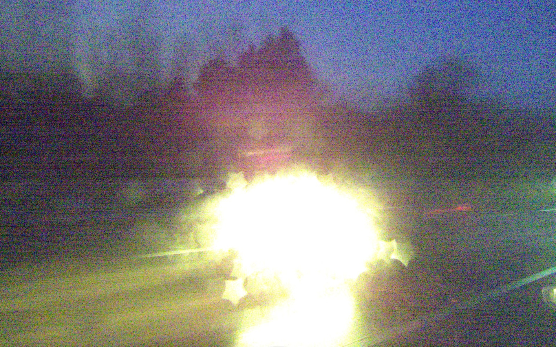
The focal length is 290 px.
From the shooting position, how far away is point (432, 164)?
25277 millimetres

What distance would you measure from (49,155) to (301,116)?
14278 mm

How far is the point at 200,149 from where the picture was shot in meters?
14.9

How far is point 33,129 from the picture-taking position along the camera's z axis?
13594 millimetres

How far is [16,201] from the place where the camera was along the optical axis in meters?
10.00

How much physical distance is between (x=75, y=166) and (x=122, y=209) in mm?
3585

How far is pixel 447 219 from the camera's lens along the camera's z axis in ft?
18.8

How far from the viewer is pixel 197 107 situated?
18.1 m

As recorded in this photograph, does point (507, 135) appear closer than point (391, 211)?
No

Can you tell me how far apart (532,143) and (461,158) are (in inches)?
800

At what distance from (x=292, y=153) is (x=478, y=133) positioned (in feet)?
73.8

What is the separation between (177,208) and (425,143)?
21.2 metres

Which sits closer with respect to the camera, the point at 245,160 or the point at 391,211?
the point at 391,211

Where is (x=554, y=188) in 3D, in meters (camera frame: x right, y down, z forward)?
(27.02, 1.18, 28.08)

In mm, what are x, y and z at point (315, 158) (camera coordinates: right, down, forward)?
(2321, -1094, 18696)

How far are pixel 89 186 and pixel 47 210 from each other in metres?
2.19

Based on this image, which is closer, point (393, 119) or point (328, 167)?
point (328, 167)

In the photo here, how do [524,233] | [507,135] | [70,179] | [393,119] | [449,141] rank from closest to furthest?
[524,233] < [70,179] < [393,119] < [449,141] < [507,135]

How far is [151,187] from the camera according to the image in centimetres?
1264

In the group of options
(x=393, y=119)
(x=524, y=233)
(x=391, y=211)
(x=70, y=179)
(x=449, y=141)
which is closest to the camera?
(x=391, y=211)

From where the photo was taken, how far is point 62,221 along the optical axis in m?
8.37

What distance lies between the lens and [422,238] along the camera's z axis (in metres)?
5.27

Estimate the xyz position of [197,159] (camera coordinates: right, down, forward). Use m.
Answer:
(-4.43, -0.82, 15.18)
